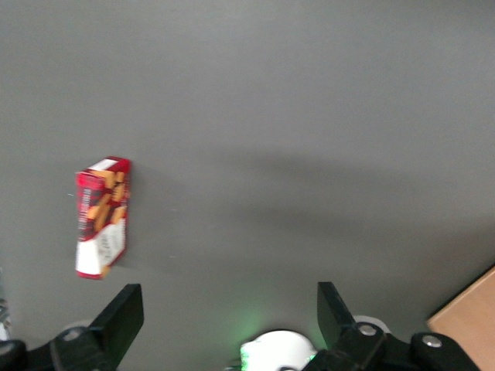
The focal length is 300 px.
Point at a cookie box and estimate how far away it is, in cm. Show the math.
Pixel: (101, 216)
Opposite edges: (103, 159), (103, 277)
Apparent size = 277 - 159 = 118 px
Actual size ≈ 22.0 cm
Distance from the camera = focal length × actual size / apparent size = 300 × 22.0 / 118 = 55.9 cm
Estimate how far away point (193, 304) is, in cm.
69.2
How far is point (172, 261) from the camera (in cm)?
65.2
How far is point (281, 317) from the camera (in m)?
0.69
